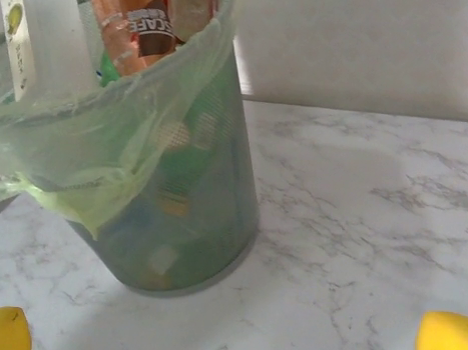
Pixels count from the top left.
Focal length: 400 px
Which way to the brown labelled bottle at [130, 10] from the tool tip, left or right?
left
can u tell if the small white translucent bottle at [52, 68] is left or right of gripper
left
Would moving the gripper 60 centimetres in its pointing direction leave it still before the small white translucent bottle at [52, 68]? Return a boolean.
False
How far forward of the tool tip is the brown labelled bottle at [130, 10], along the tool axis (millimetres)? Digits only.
262
